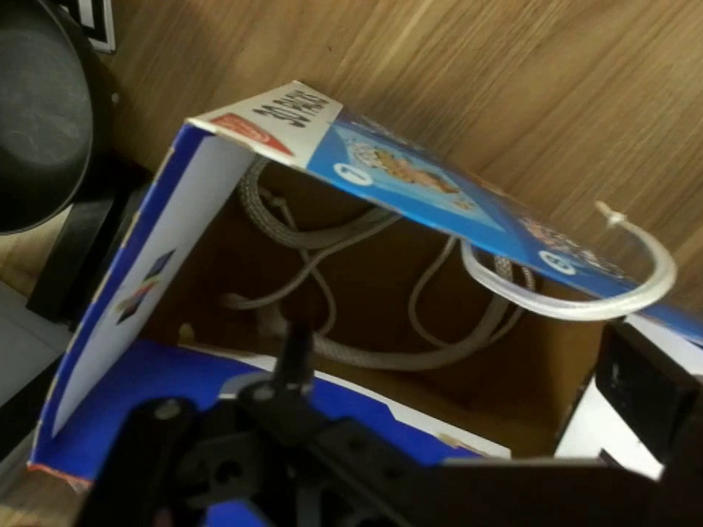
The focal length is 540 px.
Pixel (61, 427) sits two hundred seventeen millimetres from the camera.
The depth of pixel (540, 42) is three hundred sixty-eight millimetres.
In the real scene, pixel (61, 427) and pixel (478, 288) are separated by three hundred two millimetres, point to point.
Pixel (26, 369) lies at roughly three hundred ninety-seven millimetres from the camera.
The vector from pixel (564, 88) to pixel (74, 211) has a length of three hundred seventy-four millimetres.
